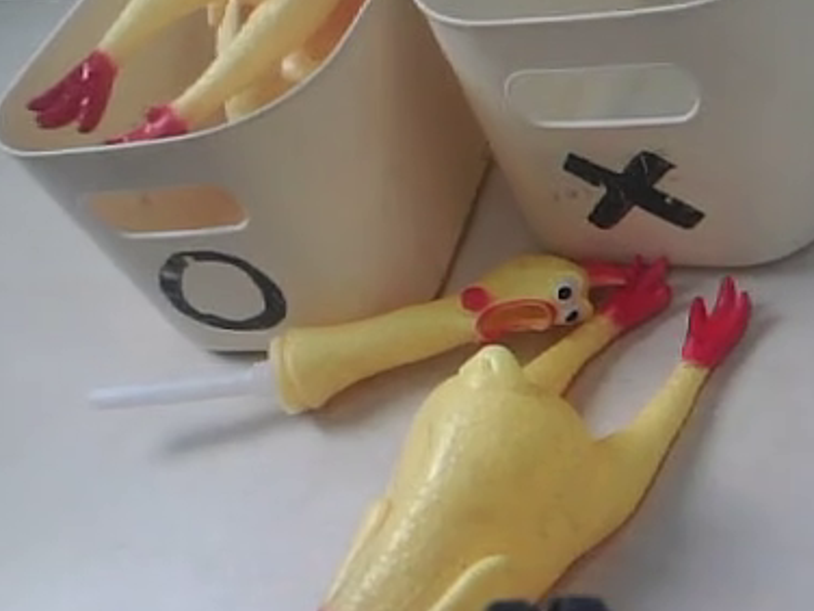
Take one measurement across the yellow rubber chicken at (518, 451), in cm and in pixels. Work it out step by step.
Actual size ≈ 8.1 cm
Endpoints: (451, 378), (600, 541)
Size in the image = √((600 − 451)² + (541 − 378)²) = 221 px
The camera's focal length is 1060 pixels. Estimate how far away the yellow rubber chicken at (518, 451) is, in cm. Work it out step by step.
Depth = focal length × actual size / size in the image = 1060 × 8.1 / 221 = 38.9 cm
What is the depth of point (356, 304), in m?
0.50
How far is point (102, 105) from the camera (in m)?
0.47
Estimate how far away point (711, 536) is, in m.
0.40
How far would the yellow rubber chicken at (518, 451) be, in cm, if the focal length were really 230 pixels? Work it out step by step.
Depth = focal length × actual size / size in the image = 230 × 8.1 / 221 = 8.4 cm
